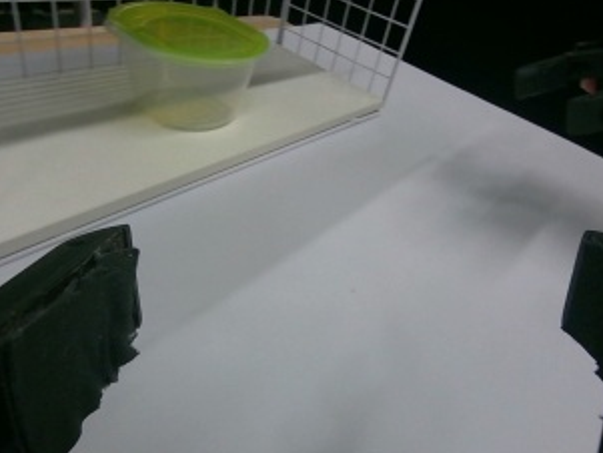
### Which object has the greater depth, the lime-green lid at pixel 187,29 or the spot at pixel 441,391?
lime-green lid at pixel 187,29

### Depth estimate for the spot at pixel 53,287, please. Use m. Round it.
0.07

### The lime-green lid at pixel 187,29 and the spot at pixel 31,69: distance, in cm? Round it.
12

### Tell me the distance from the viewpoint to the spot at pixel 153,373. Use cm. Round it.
19

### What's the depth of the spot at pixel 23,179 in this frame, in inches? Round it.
10

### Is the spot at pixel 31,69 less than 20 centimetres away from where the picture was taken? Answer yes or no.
No.

